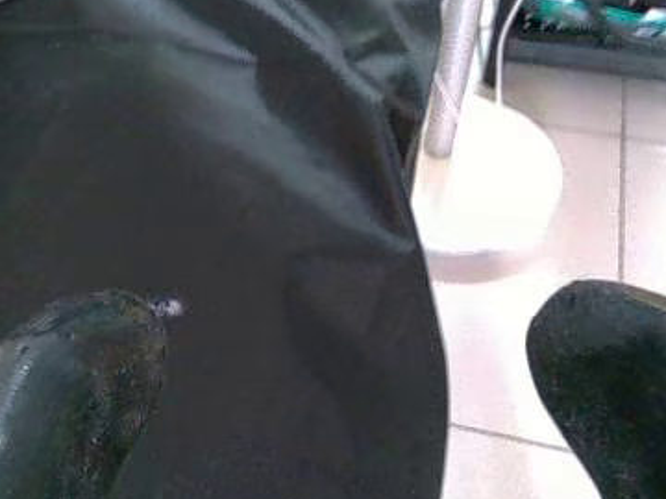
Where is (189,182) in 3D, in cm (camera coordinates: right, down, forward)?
(-4.0, -1.9, 20.9)

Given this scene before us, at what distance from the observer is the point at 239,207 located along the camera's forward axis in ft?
0.674

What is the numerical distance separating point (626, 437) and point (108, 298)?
6.2 centimetres

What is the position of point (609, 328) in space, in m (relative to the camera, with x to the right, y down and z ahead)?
(0.031, 0.009, 0.086)

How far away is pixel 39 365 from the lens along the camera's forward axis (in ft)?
0.230

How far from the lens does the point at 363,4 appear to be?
250 millimetres

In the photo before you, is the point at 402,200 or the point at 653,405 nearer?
the point at 653,405

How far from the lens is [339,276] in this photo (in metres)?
0.193

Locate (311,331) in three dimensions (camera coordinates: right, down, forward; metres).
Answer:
(-0.005, 0.020, 0.183)

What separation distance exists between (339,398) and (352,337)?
0.017 m

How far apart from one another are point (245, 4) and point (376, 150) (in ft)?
0.239

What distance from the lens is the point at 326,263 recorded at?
0.641 feet

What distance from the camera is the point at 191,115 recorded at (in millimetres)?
224

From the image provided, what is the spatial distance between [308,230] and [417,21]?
3.65 inches

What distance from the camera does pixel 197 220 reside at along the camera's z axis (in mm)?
202

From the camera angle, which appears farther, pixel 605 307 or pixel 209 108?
pixel 209 108

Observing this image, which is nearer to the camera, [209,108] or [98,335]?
[98,335]

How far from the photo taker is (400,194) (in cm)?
20.6

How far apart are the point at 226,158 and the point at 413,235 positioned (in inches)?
2.30

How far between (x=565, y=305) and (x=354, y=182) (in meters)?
0.120

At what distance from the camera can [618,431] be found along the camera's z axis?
83 millimetres
